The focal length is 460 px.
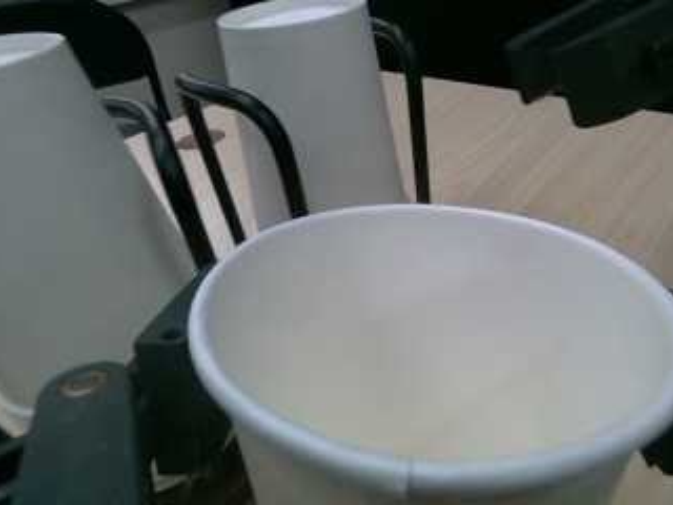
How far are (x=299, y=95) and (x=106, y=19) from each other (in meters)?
0.856

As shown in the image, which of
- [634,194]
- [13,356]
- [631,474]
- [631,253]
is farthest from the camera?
[634,194]

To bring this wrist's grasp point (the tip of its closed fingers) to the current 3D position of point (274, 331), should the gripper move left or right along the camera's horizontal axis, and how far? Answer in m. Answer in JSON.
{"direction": "left", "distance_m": 0.029}

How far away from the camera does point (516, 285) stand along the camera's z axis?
89 millimetres

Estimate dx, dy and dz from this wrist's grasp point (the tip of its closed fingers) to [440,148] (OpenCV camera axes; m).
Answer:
(0.071, -0.096, 0.272)

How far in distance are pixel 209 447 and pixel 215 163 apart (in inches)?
5.79

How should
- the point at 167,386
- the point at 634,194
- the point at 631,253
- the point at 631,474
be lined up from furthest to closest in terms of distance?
the point at 634,194 > the point at 631,253 > the point at 631,474 > the point at 167,386

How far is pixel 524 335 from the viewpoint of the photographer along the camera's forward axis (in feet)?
0.290

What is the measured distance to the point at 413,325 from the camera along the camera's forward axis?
0.321ft

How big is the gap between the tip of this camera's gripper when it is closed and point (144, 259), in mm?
77

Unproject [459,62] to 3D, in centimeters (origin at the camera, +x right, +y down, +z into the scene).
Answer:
(31.7, -49.0, 115.2)

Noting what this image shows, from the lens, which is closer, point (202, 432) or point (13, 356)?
point (202, 432)

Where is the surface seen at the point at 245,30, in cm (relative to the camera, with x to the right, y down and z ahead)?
(-3.0, -7.2, 15.1)

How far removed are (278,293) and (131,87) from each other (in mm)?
1538

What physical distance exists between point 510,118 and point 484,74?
80.3 cm

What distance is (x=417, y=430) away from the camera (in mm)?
103

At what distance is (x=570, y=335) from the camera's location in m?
0.081

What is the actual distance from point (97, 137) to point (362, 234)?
0.078 m

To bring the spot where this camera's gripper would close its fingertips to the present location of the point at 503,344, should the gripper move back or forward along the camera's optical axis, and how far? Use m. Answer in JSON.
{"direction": "back", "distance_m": 0.021}

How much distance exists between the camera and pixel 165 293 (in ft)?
0.462

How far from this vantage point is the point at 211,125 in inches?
19.97

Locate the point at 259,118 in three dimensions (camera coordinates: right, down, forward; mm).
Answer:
(-23, -40, 140)

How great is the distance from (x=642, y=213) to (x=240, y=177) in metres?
0.299

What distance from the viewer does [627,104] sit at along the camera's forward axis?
0.392 ft

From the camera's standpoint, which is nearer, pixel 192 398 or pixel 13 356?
pixel 192 398

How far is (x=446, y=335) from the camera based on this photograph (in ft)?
0.318

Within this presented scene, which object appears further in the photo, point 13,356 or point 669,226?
point 669,226
